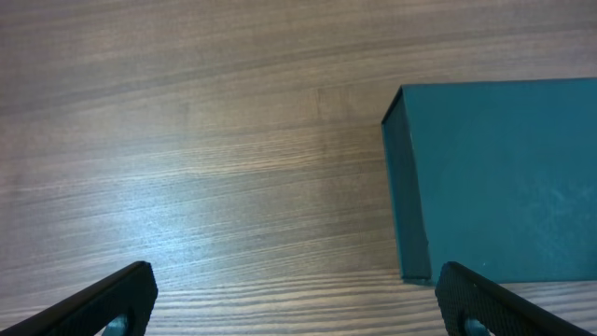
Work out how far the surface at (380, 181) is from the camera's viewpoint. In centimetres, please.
34.6 cm
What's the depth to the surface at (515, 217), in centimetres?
24.8 cm
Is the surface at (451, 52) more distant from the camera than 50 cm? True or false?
false
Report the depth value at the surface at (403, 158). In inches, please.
11.6 in
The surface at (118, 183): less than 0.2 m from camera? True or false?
false
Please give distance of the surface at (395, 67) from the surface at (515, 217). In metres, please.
0.231 m
